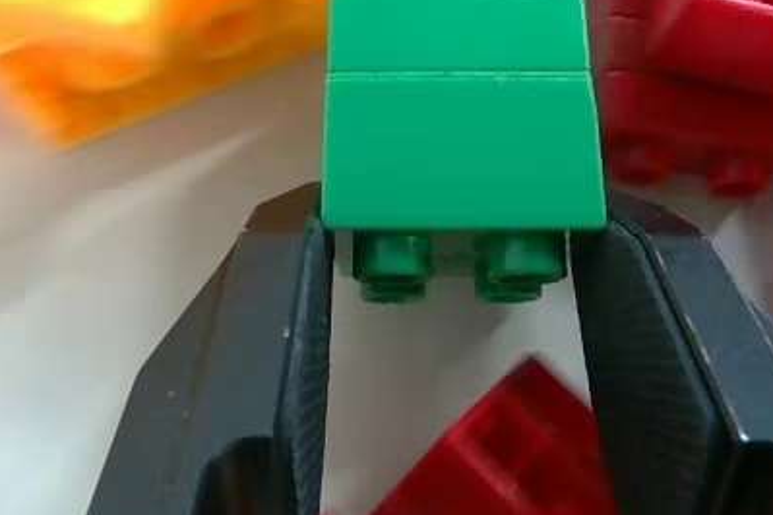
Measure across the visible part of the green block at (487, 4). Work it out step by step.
Real size: about 3.0 cm
Opposite edges: (332, 4), (584, 4)
Size in pixels = 584 - 332 = 252 px
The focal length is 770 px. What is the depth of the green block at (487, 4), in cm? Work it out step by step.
Depth = focal length * real size / size in pixels = 770 * 3.0 / 252 = 9.2 cm
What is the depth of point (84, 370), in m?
0.105
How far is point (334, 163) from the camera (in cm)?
8.5
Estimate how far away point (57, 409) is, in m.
0.104
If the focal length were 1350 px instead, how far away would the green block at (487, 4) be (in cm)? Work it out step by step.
Depth = focal length * real size / size in pixels = 1350 * 3.0 / 252 = 16.1 cm
